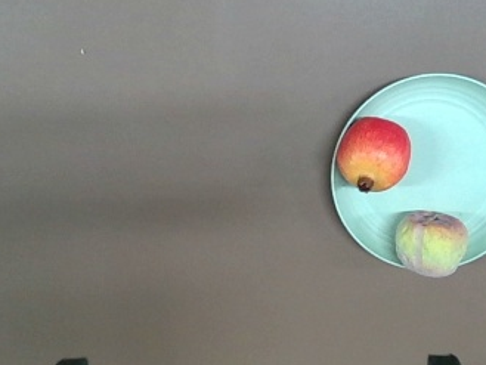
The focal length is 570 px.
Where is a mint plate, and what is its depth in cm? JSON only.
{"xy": [471, 157], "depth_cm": 63.5}
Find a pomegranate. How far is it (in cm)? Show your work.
Position in the image: (374, 151)
Endpoints: (336, 154), (411, 154)
Size in the image = 411 - 336 = 75 px
True size: about 7.5 cm
Depth = focal length * true size / size in the image = 570 * 7.5 / 75 = 57.0 cm
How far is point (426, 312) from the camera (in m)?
0.68
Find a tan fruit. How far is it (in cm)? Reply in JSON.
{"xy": [430, 241], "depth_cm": 59.2}
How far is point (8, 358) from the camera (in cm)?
71.1
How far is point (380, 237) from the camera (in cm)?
65.0
